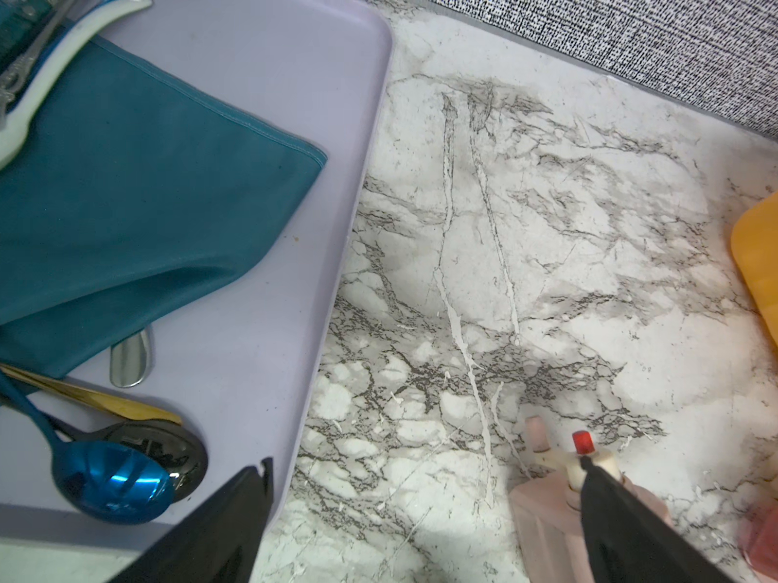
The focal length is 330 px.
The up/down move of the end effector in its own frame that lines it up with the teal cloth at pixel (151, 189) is 0.052 m up.
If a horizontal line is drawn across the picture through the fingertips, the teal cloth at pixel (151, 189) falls above it.
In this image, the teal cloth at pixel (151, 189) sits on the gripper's left.
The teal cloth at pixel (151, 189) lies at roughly 0.208 m from the camera.
